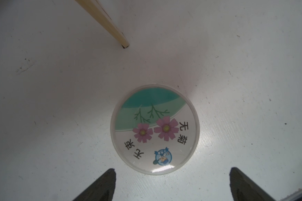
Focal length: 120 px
(1) Is the seed container located at column 155, row 130 leftward or rightward of the gripper? Use a full sentence.
Solution: Relative to the end effector, the seed container located at column 155, row 130 falls on the left.
(2) Looking through the gripper camera, what's the vertical distance between the gripper's aim line and the seed container located at column 155, row 130? Use a full sentence.
Solution: In the wrist view, the vertical jog that puts the tool tip in line with the seed container located at column 155, row 130 is 0.9 inches up.
(3) Tool tip moves 2 inches along its heading. Still short of the seed container located at column 155, row 130 afterwards?
Solution: No
